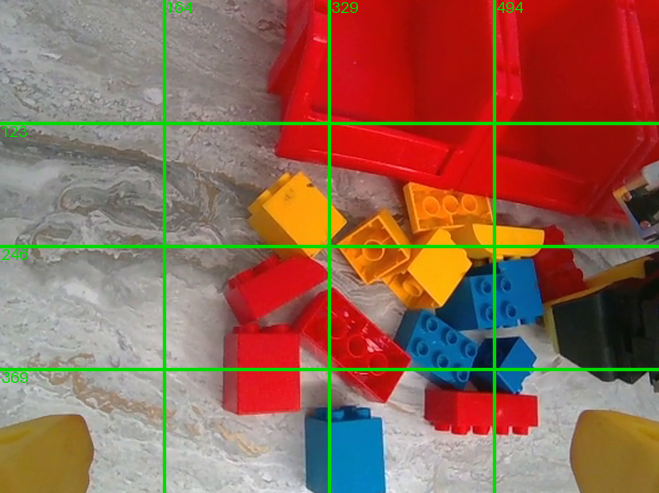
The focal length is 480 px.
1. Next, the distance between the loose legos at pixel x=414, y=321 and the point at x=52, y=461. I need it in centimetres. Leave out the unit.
23.3
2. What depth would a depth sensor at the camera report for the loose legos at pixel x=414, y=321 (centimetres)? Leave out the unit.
29.1
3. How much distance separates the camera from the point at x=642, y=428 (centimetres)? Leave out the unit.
8.0
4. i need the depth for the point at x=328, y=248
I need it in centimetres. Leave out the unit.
29.5
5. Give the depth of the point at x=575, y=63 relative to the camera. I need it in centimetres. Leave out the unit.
37.3
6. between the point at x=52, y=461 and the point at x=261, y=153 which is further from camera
point at x=261, y=153
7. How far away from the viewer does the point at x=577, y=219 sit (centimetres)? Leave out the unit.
40.0
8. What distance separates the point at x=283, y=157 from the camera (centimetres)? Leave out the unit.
26.9
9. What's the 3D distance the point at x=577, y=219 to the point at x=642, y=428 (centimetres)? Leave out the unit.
35.9
